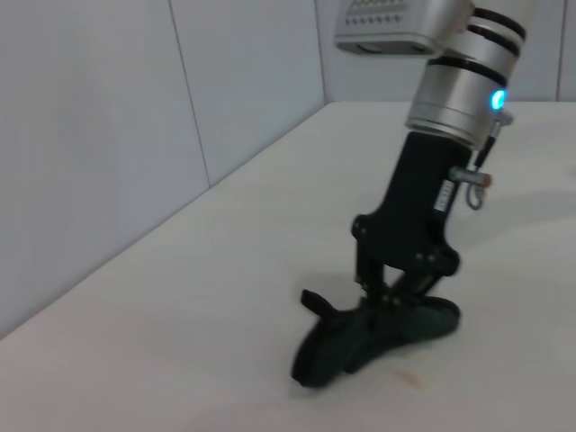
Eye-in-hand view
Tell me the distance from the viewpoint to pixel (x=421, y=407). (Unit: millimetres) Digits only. 370
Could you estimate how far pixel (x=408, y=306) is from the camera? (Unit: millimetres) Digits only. 381
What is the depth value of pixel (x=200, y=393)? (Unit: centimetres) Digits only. 40.6
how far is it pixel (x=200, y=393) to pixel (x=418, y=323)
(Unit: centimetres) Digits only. 16.7
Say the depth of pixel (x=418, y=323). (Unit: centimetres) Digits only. 39.9
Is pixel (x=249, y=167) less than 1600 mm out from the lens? Yep.
